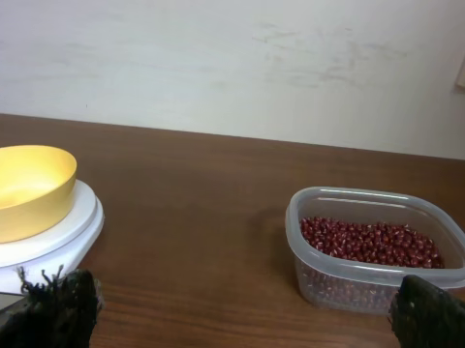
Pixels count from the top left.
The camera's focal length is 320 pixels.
Input: Tell me the gap between the fingertips and the pale-yellow bowl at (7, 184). Roughly is fine.
Output: 14 in
